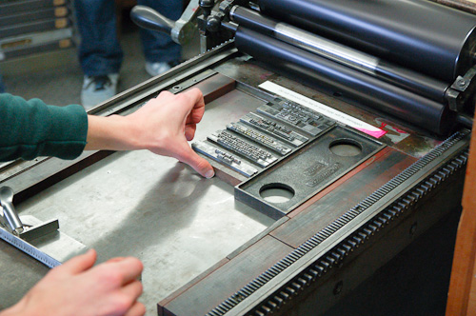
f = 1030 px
Q: Tell me the distance between the camera and the black roller cylinder seen at (347, 82).
[A] 0.48m [B] 1.82m [C] 0.93m
A: B
Q: Measure the press handle seen at (151, 19) to the black roller cylinder seen at (347, 82), straight line.
[A] 0.43m [B] 0.22m
A: A
Q: How far would I have to move to get from the spot at pixel (199, 226) to the spot at pixel (216, 206) in a straight line?
[A] 0.06m [B] 0.03m
A: A
